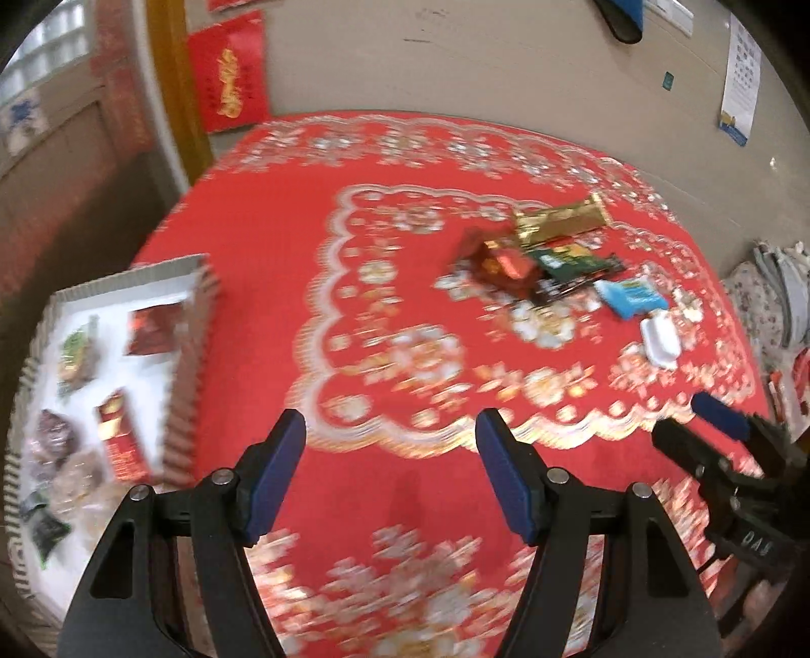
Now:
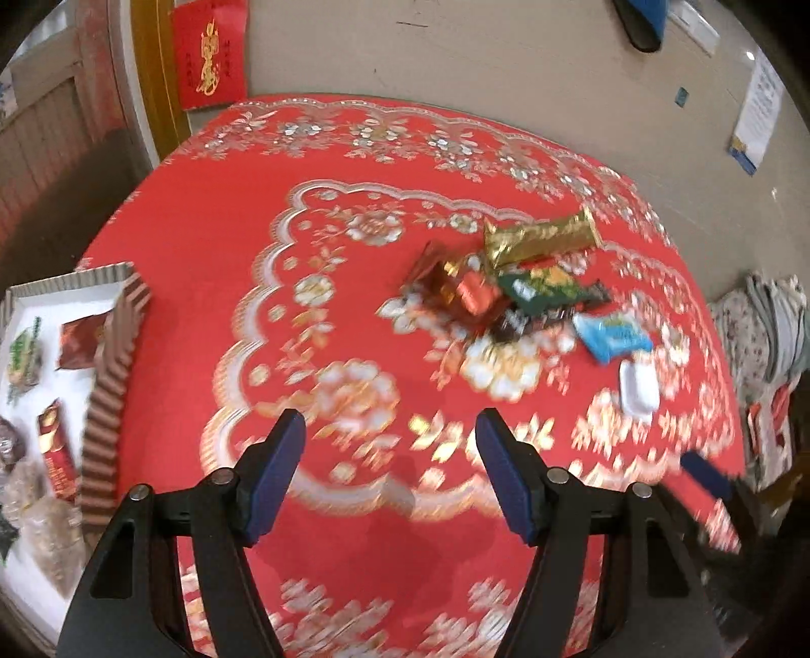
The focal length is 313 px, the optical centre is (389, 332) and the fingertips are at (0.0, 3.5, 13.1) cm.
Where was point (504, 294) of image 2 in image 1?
[537, 265]
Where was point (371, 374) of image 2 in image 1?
[438, 335]
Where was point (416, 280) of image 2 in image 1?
[463, 259]
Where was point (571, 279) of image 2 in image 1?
[590, 252]
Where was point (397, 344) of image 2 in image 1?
[455, 310]
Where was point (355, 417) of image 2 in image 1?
[429, 370]
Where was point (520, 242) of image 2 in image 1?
[544, 223]
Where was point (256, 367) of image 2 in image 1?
[334, 336]
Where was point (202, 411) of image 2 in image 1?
[285, 378]
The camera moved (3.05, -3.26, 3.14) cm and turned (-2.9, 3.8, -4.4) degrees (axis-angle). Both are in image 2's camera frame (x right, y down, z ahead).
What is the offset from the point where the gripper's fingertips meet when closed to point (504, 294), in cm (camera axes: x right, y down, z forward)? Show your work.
In image 1: (537, 265)
Lens distortion: too large to triangulate
Depth ≈ 21.7 cm
Right of the camera ≈ 8.4 cm
Down from the camera ≈ -2.7 cm
From the fingertips = (right, down, depth) − fingertips = (8.4, -2.7, 21.7) − (0.0, 3.5, 13.1) = (8.4, -6.2, 8.6) cm
Is that point where the fingertips would close? no
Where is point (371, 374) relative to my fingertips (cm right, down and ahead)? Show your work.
In image 1: (438, 335)
Lens distortion: small
With the camera's turn undone = (438, 335) rotated by (2.9, -3.8, 4.4) degrees = (417, 322)
Disparity in y = 322 − 374 = -52 px
Pixels from centre = 322 − 332 = -10 px
Depth = (focal length × move down − pixels from centre × move ahead) ÷ disparity = (313 × (-3.26) − (-10) × 3.14) ÷ (-52) = (-1020.38 − (-31.4)) ÷ (-52) = -988.98 ÷ (-52) = 19.0 cm
Right of the camera = (x − centre x) × depth ÷ focal length = (371 − 389) × 19.0 ÷ 313 = -1.1 cm
Down from the camera = (y − centre y) × depth ÷ focal length = (374 − 332) × 19.0 ÷ 313 = 2.5 cm
From the fingertips = (right, down, depth) − fingertips = (-1.1, 2.5, 19.0) − (0.0, 3.5, 13.1) = (-1.1, -1.0, 5.9) cm
Is that point where the fingertips would close? no
